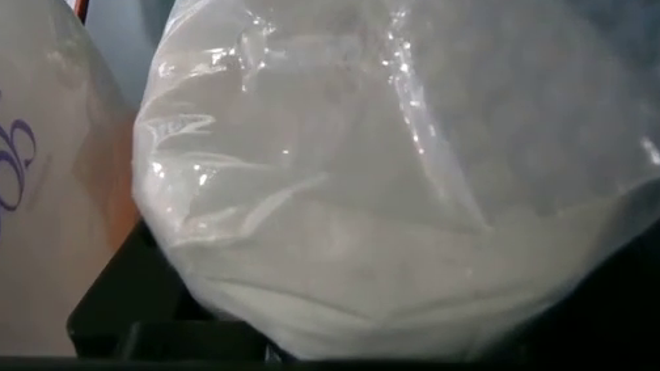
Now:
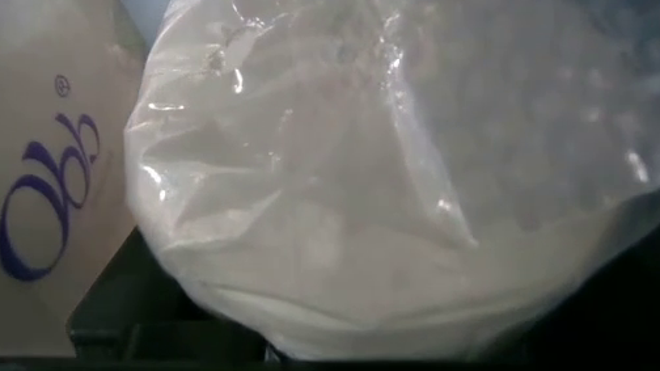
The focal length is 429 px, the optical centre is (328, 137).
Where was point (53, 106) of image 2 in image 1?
out of view
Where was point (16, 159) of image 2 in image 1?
out of view
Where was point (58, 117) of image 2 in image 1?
out of view
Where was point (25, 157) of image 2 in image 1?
out of view
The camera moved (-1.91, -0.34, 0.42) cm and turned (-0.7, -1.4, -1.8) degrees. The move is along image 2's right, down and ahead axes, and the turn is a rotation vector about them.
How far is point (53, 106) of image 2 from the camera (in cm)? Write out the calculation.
Same point in image 1: out of view, so can't triangulate
Depth by eye ≈ 11.7 cm
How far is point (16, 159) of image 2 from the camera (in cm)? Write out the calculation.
Same point in image 1: out of view, so can't triangulate
Depth by eye ≈ 10.3 cm
